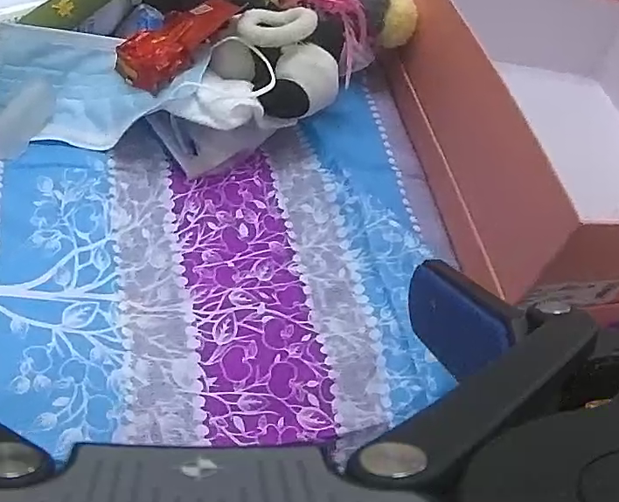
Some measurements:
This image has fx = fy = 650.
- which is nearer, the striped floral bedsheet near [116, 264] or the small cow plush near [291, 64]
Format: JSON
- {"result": "striped floral bedsheet"}
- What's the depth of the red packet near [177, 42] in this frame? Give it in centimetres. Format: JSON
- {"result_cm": 44.7}
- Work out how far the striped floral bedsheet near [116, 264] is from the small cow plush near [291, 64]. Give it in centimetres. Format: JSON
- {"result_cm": 19.2}
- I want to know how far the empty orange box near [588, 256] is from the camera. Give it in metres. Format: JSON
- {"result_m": 0.396}
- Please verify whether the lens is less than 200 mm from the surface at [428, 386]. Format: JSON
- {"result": false}
